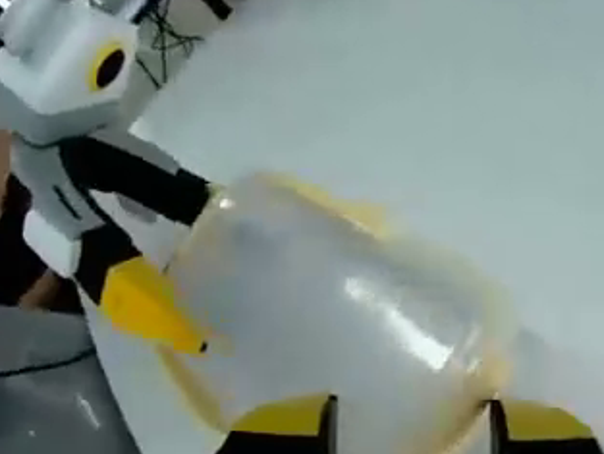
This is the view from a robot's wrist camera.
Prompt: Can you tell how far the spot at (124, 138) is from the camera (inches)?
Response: 9.3in

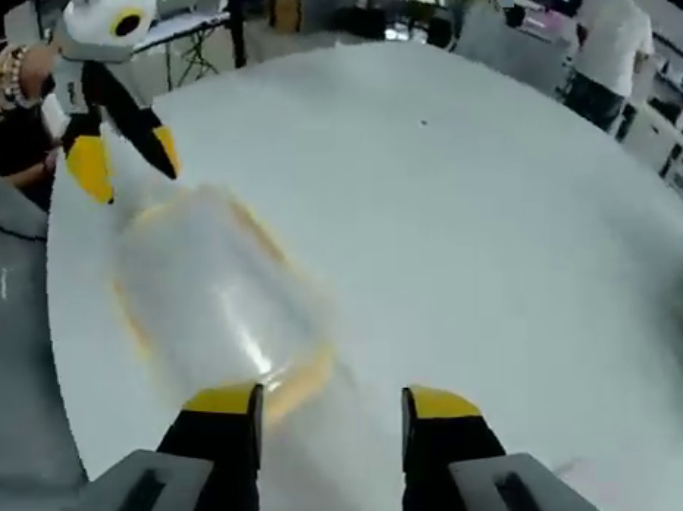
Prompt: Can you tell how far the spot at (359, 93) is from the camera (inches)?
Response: 21.2in

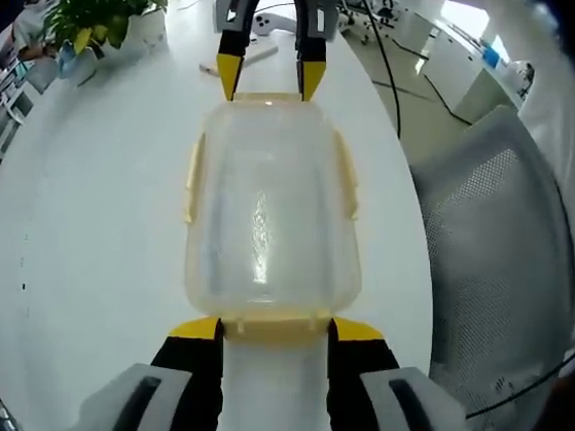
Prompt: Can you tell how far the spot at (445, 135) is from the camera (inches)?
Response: 57.9in

